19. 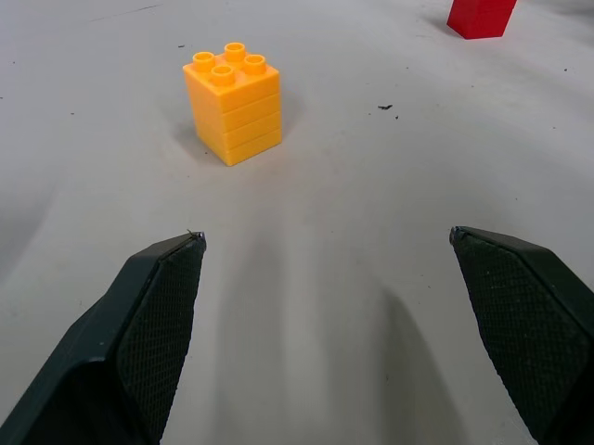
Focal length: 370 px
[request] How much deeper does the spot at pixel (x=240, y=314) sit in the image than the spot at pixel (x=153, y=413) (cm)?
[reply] 6.0
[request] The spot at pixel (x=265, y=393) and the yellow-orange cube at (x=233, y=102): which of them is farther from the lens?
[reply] yellow-orange cube at (x=233, y=102)
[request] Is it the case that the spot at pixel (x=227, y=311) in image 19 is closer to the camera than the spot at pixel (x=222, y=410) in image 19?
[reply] no
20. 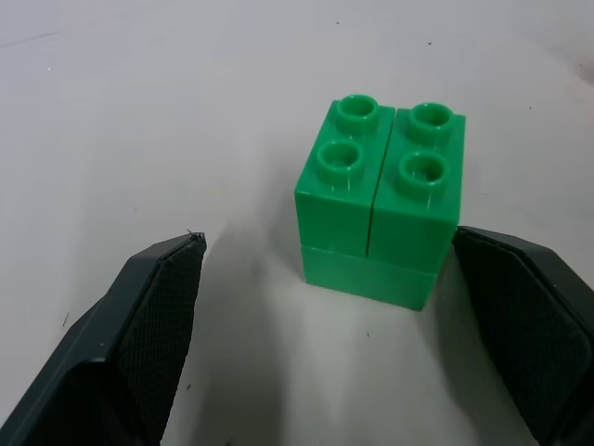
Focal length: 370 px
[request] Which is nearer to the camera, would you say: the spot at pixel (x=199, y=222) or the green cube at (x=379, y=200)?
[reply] green cube at (x=379, y=200)
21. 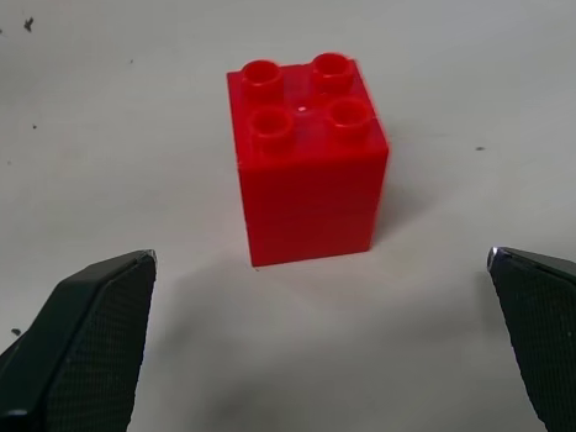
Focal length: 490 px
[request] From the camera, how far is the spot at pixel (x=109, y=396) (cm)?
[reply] 7.2
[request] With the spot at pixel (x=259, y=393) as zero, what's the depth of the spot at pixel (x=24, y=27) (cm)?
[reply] 8.7
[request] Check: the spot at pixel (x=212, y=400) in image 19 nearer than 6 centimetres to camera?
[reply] no
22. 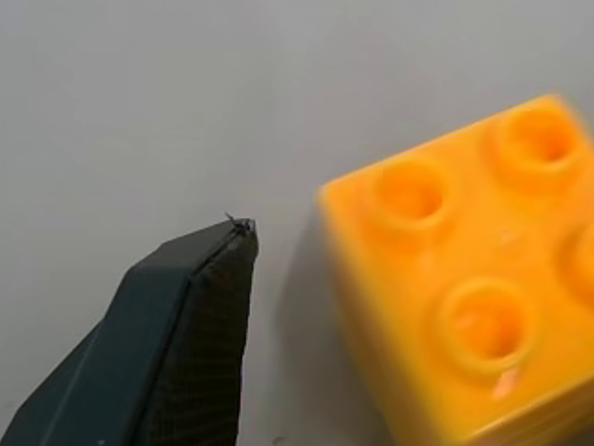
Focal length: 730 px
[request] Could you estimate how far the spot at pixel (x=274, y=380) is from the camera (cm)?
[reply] 10.6
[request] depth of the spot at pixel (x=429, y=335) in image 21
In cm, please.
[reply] 10.8
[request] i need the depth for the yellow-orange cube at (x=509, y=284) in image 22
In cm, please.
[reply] 7.7
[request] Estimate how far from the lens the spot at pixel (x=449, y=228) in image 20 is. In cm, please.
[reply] 7.1
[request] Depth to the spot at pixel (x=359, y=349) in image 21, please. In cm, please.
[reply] 10.7
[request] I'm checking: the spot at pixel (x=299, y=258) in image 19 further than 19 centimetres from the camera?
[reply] no
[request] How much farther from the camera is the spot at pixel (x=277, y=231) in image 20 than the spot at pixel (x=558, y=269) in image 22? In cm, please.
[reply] 3.6
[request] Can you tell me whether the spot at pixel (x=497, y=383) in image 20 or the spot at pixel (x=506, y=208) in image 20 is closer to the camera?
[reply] spot at pixel (x=497, y=383) in image 20
